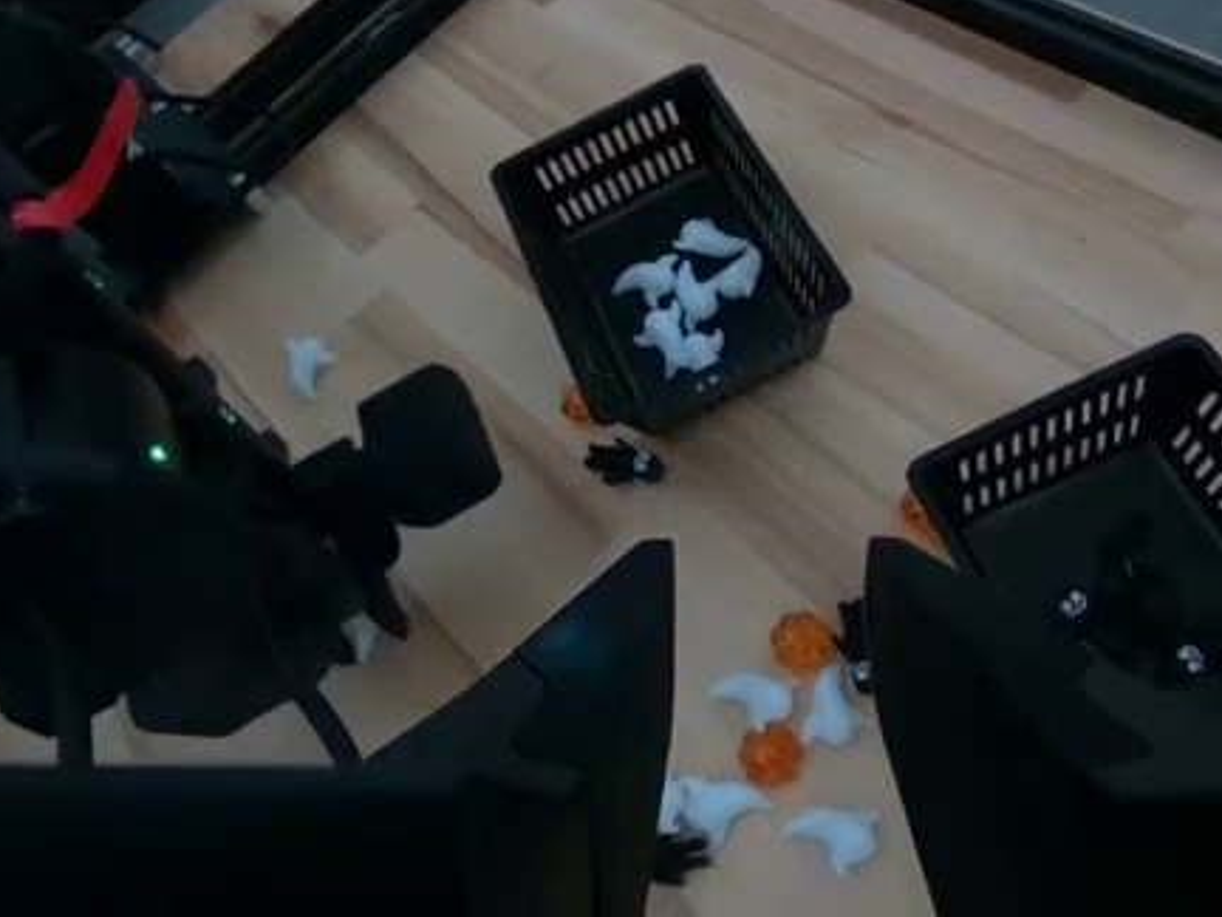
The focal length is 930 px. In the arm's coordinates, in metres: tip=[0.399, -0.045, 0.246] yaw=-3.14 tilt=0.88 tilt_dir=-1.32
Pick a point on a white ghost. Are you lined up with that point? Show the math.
White ghost: pixel (838, 827)
Spot straight below the gripper: (912, 788)
Gap right in the image ≈ -0.026 m
Gap up in the image ≈ -0.013 m
Image right, in the arm's axes = (cos(yaw), sin(yaw)) = (cos(-3.14), sin(-3.14)) = (-1.000, -0.002)
Image up, in the arm's axes = (-sin(yaw), cos(yaw)) = (0.002, -1.000)
Move = gap right × image right + gap up × image up = -0.026 × (-1.000, -0.002) + (-0.013) × (0.002, -1.000) = (0.026, 0.013) m
Target = tip + move = (0.399, -0.045) + (0.026, 0.013) = (0.425, -0.032) m
Distance to move = √(0.026² + 0.013²) = 0.029 m
Lined up (within 0.02 m)? 0.029 ≥ 0.02, so no
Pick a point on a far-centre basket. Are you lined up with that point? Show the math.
Far-centre basket: pixel (657, 165)
Spot straight below the gripper: (912, 788)
Gap right in the image ≈ -0.093 m
Gap up in the image ≈ 0.290 m
Image right, in the arm's axes = (cos(yaw), sin(yaw)) = (cos(-3.14), sin(-3.14)) = (-1.000, -0.002)
Image up, in the arm's axes = (-sin(yaw), cos(yaw)) = (0.002, -1.000)
Move = gap right × image right + gap up × image up = -0.093 × (-1.000, -0.002) + 0.290 × (0.002, -1.000) = (0.094, -0.290) m
Target = tip + move = (0.399, -0.045) + (0.094, -0.290) = (0.493, -0.335) m
Distance to move = √(0.094² + (-0.290)²) = 0.305 m
Lined up (within 0.02 m)? 0.305 ≥ 0.02, so no
